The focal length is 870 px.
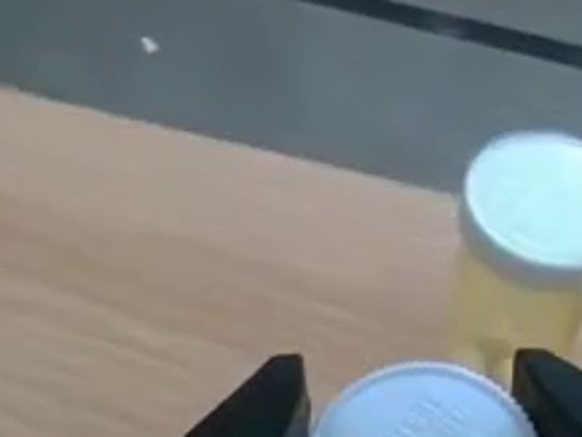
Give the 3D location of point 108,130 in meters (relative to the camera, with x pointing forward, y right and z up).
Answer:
(0.222, -0.046, 0.022)

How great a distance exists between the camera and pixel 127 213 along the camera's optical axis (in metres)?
0.205

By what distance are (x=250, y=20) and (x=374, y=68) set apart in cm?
29.4

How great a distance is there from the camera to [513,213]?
0.126 meters

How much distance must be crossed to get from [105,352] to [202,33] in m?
1.702

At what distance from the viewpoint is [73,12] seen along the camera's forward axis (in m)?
1.865

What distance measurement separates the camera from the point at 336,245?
0.648ft

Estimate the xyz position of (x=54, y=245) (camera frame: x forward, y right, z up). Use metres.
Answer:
(0.198, -0.053, -0.006)

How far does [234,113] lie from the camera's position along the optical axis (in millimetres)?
1675

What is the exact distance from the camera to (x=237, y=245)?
198mm

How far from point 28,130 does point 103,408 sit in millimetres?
83

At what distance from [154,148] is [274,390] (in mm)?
135

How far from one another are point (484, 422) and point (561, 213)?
4.2 cm

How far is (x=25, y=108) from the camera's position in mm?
227

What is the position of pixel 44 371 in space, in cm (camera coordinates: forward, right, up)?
(17.8, -5.0, -3.1)

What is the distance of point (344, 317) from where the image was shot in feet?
0.608

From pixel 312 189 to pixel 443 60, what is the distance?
163.1 centimetres

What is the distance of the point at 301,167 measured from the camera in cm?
21.2
